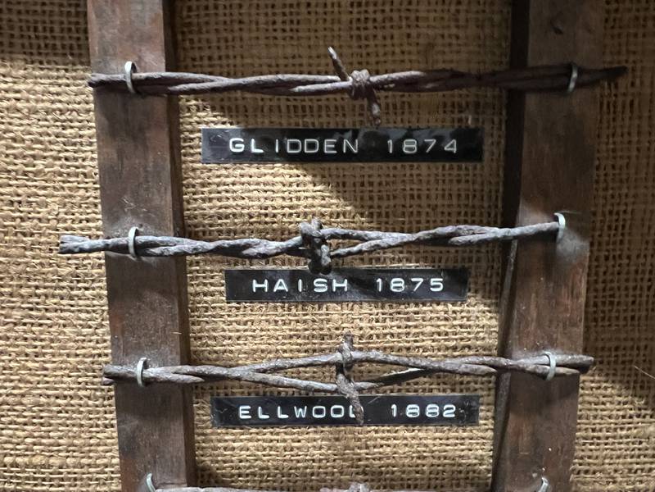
Physically, out of the black label plate @ (340, 145) and the barbed wire @ (354, 80), the larger is the barbed wire.
